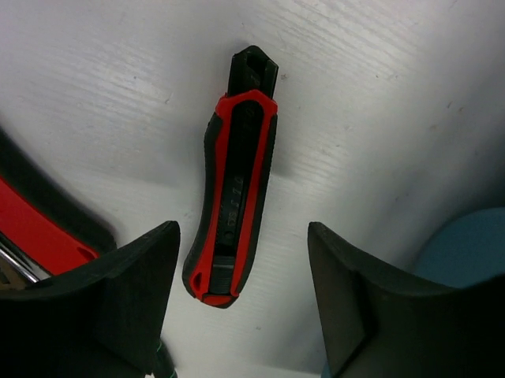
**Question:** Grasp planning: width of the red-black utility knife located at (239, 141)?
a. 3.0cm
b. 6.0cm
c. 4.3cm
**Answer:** a.

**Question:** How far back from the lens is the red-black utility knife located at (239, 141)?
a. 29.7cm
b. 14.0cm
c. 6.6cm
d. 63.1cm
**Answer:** b.

